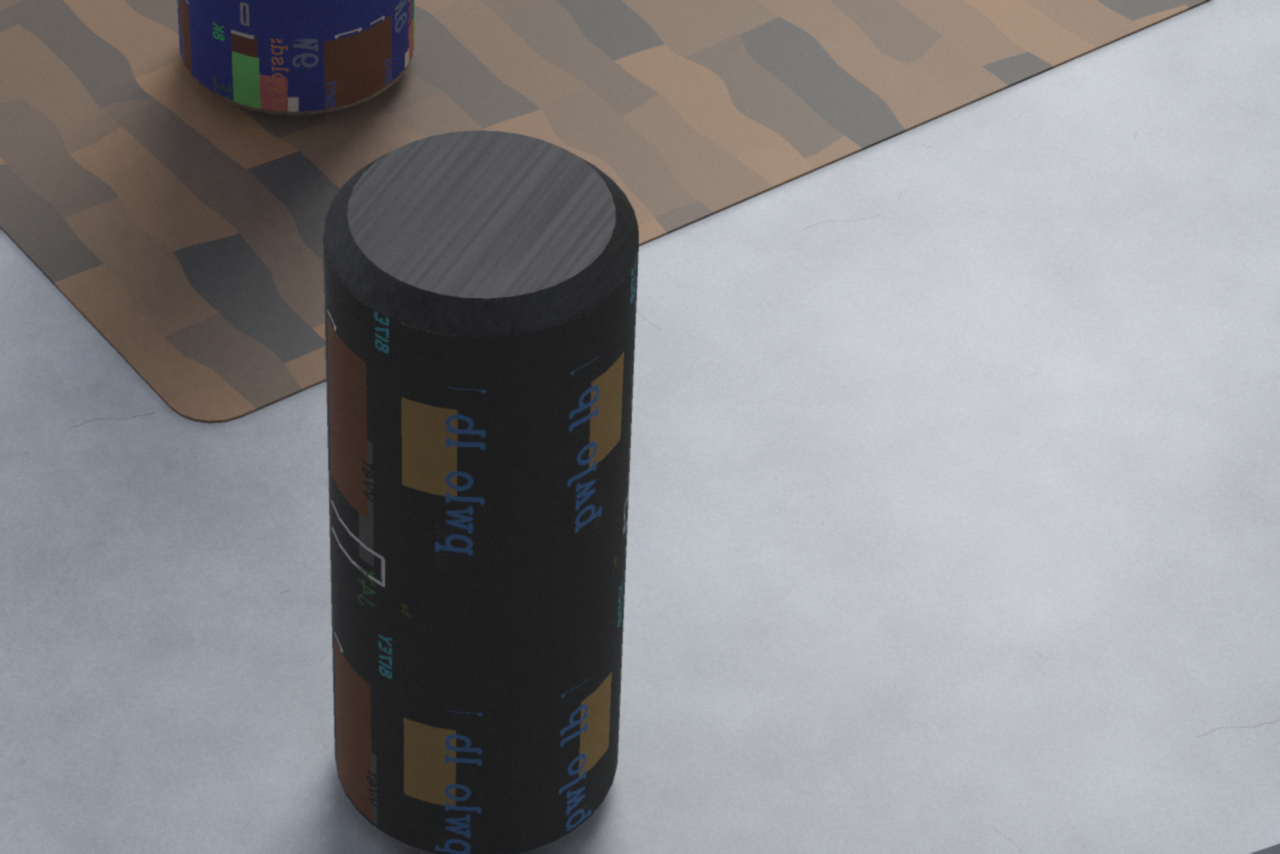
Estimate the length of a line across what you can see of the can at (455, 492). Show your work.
Actual size ≈ 5.2 cm
Edge pixels: (329, 492), (628, 492)
Size in pixels = 628 − 329 = 299 px
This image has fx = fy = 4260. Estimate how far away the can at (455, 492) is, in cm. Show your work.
Depth = focal length × actual size ÷ size in pixels = 4260 × 5.2 ÷ 299 = 74.1 cm
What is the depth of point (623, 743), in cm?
80.9
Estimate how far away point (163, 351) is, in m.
0.888
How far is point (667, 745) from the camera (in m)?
0.809
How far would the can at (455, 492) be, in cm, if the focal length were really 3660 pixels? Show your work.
Depth = focal length × actual size ÷ size in pixels = 3660 × 5.2 ÷ 299 = 63.7 cm
